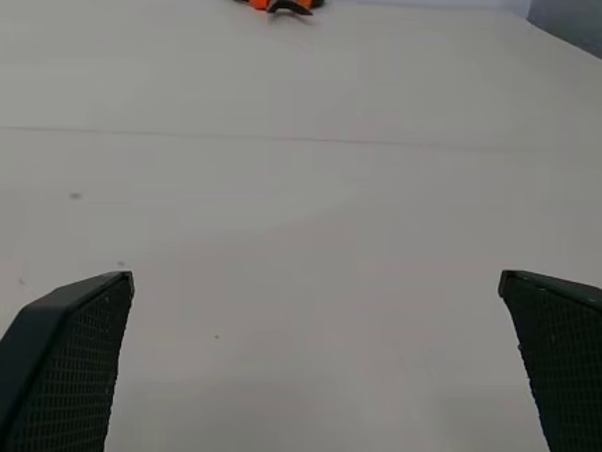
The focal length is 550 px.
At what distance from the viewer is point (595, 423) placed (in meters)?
0.079

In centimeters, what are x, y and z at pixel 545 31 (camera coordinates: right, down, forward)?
(28.4, -22.8, 66.9)

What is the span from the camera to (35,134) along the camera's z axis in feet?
0.907

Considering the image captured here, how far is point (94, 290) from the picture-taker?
85mm

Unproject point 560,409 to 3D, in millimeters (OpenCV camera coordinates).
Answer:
(40, 28, 87)

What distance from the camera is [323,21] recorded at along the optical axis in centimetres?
56.4

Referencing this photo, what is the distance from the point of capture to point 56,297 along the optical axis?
79 mm

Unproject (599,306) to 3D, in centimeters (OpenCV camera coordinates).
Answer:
(4.1, 1.1, 7.9)

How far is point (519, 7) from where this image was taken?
69.0 cm

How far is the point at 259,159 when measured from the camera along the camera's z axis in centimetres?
28.7

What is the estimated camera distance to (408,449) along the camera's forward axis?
139 millimetres

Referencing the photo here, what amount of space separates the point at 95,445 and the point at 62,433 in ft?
0.051

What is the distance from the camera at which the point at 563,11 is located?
0.646 m
